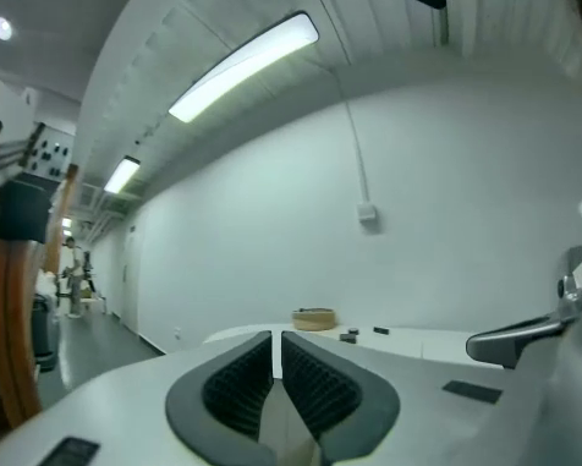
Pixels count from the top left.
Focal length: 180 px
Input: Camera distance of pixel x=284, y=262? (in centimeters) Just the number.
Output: 114.7
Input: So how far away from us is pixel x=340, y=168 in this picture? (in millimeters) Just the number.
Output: 1094
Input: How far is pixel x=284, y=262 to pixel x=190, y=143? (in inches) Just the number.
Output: 78.6
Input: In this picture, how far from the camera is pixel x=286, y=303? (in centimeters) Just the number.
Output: 108.2
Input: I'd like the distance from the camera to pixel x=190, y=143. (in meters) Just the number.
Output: 2.021
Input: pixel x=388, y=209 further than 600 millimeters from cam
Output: yes
